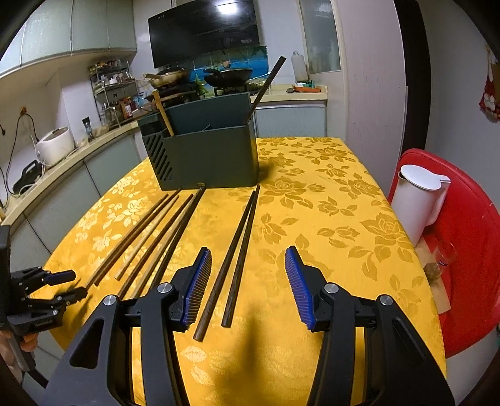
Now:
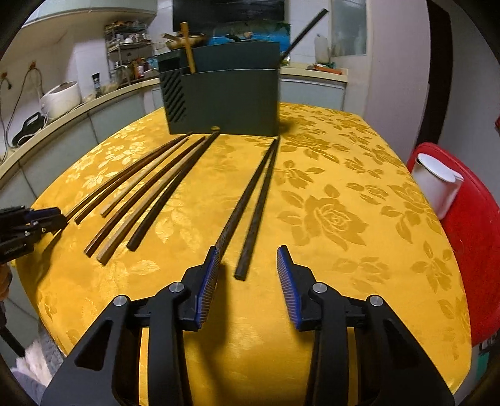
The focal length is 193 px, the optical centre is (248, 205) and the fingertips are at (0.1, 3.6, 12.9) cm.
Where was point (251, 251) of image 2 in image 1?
[233, 306]
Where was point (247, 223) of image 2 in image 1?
[230, 283]
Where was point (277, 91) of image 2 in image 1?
[250, 144]
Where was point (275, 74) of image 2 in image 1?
[246, 130]
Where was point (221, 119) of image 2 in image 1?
[205, 175]
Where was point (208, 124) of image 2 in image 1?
[194, 181]
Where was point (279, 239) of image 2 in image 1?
[256, 294]
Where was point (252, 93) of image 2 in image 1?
[228, 151]
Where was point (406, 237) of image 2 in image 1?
[371, 275]
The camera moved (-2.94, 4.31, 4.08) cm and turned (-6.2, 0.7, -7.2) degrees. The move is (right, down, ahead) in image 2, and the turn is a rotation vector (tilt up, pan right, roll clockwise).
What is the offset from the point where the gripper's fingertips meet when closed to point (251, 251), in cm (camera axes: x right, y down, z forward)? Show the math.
Match in image 1: (233, 306)
Lens distortion: too large to triangulate
Depth ≈ 13.8 cm
Right of the camera = (x − centre x) × depth ÷ focal length = (251 − 248) × 13.8 ÷ 193 = 0.2 cm
Down from the camera = (y − centre y) × depth ÷ focal length = (251 − 205) × 13.8 ÷ 193 = 3.3 cm
From the fingertips = (right, down, depth) − fingertips = (0.2, 3.3, 13.8) − (0.1, 3.6, 12.9) = (0.1, -0.3, 0.9) cm
Between the fingers? maybe
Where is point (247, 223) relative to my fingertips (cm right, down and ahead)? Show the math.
Match in image 1: (230, 283)
Lens distortion: too large to triangulate
Depth ≈ 16.0 cm
Right of the camera = (x − centre x) × depth ÷ focal length = (247 − 248) × 16.0 ÷ 193 = -0.1 cm
Down from the camera = (y − centre y) × depth ÷ focal length = (223 − 205) × 16.0 ÷ 193 = 1.5 cm
From the fingertips = (right, down, depth) − fingertips = (-0.1, 1.5, 16.0) − (0.1, 3.6, 12.9) = (-0.2, -2.1, 3.1) cm
Between the fingers? no
